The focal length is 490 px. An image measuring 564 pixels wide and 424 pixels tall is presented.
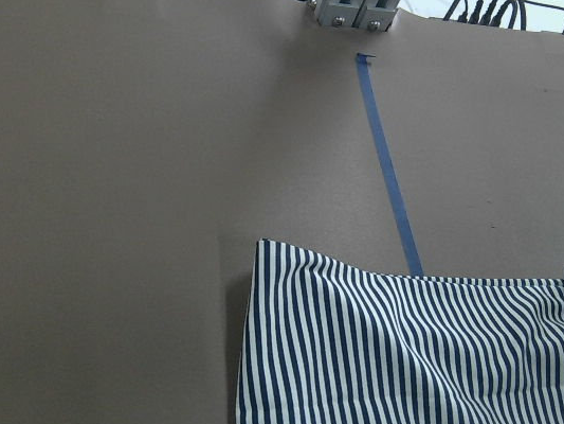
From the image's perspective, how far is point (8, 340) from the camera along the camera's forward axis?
24.8 centimetres

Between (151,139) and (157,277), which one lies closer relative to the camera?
(157,277)

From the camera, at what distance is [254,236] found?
30.8 centimetres

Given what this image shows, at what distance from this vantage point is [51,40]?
13.37 inches

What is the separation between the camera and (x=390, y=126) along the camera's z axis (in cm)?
37.8

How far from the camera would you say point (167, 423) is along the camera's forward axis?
0.812ft

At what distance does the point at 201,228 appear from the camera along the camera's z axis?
11.89 inches

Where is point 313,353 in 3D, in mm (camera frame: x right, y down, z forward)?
(18, 79, 275)

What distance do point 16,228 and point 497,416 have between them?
0.296 m

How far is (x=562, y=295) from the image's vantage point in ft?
1.093

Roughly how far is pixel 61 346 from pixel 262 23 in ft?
0.915

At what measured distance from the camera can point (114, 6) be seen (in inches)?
14.49

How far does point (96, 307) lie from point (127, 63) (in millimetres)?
175

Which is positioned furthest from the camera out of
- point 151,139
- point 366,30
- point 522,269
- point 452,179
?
point 366,30

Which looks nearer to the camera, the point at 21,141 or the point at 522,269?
the point at 21,141

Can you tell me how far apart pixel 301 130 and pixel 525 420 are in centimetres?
23.6

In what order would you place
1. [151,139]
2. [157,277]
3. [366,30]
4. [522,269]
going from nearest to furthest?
1. [157,277]
2. [151,139]
3. [522,269]
4. [366,30]

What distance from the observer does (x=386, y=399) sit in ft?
0.904

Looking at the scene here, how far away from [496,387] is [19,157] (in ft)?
1.034

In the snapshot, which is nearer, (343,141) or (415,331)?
(415,331)

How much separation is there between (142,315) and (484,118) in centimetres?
31.3

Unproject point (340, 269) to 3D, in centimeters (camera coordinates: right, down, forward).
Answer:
(3.6, 3.6, 30.2)

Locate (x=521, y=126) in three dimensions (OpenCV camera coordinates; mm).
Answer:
(205, -73, 415)
